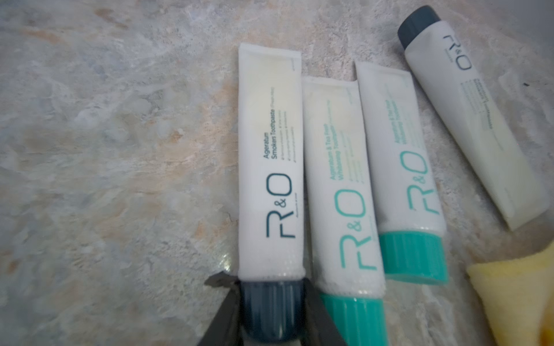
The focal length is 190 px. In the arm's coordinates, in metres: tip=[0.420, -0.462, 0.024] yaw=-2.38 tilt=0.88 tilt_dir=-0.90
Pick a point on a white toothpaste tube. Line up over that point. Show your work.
White toothpaste tube: pixel (270, 167)
Where the gripper would land: (274, 282)
Error right in the image ≈ -0.003 m
Error up in the image ≈ 0.050 m
Image right, in the arm's axes = (cos(yaw), sin(yaw)) = (cos(-2.38), sin(-2.38)) = (-0.724, -0.690)
Image up, in the arm's axes = (-sin(yaw), cos(yaw)) = (0.690, -0.724)
Move = error right × image right + error up × image up = -0.003 × (-0.724, -0.690) + 0.050 × (0.690, -0.724) = (0.037, -0.034) m
Goal = tip + move = (0.420, -0.462) + (0.037, -0.034) = (0.457, -0.496) m
Distance to move = √(0.037² + (-0.034)²) = 0.050 m
Lined up before the move (within 0.02 m)? 0.050 ≥ 0.02, so no
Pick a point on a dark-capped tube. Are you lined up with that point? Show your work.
Dark-capped tube: pixel (467, 120)
Where the gripper would land: (274, 282)
Error right in the image ≈ 0.147 m
Error up in the image ≈ 0.100 m
Image right, in the arm's axes = (cos(yaw), sin(yaw)) = (cos(-2.38), sin(-2.38)) = (-0.724, -0.690)
Image up, in the arm's axes = (-sin(yaw), cos(yaw)) = (0.690, -0.724)
Move = error right × image right + error up × image up = 0.147 × (-0.724, -0.690) + 0.100 × (0.690, -0.724) = (-0.037, -0.174) m
Goal = tip + move = (0.420, -0.462) + (-0.037, -0.174) = (0.383, -0.636) m
Distance to move = √((-0.037)² + (-0.174)²) = 0.178 m
Lined up (within 0.02 m)? 0.178 ≥ 0.02, so no
